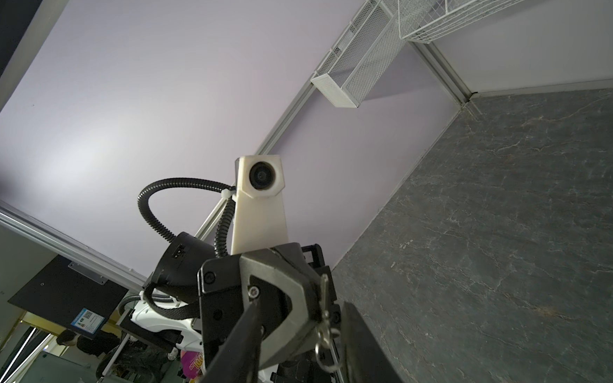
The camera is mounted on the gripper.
Q: Depth estimate for the key at [323, 295], please. I need it in centimetres.
A: ~10.9 cm
Q: For the spot at pixel [551, 15] and the spot at pixel [457, 150], which is farther from the camera?
A: the spot at pixel [457, 150]
Q: whats closer to the camera the spot at pixel [77, 203] or the spot at pixel [410, 332]
A: the spot at pixel [410, 332]
